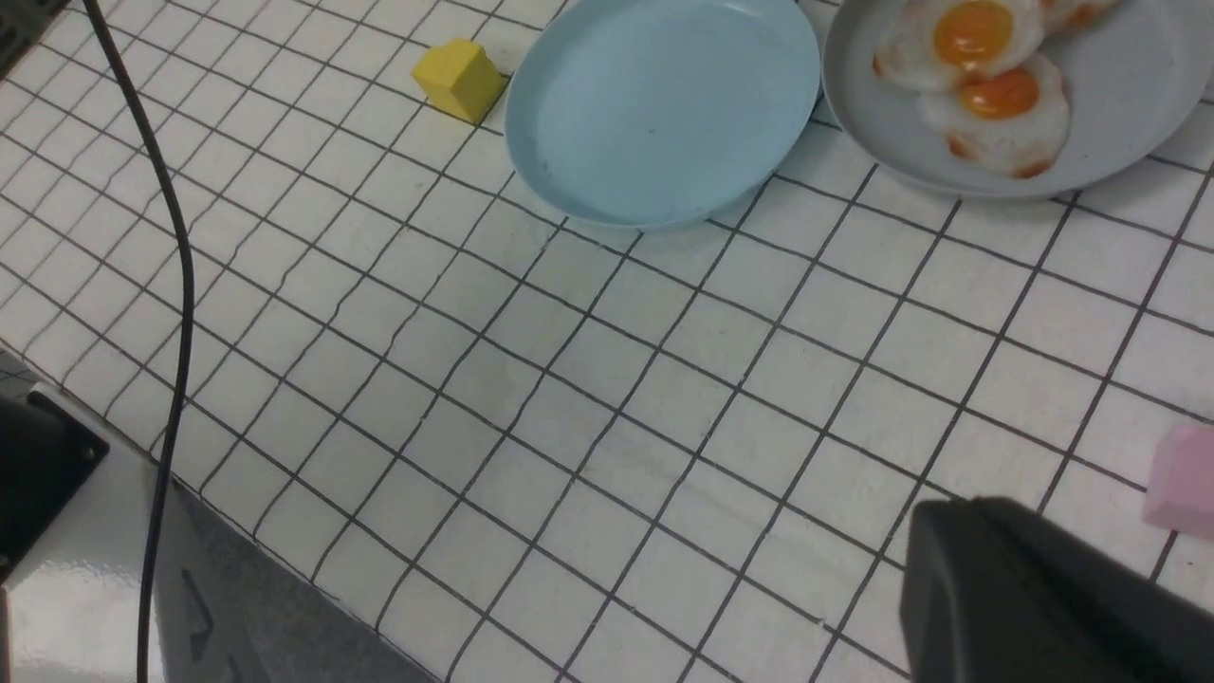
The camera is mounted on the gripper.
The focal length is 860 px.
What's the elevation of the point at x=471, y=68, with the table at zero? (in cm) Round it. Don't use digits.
three centimetres

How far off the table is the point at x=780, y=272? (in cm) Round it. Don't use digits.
zero centimetres

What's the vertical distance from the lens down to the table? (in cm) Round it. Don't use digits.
forty centimetres

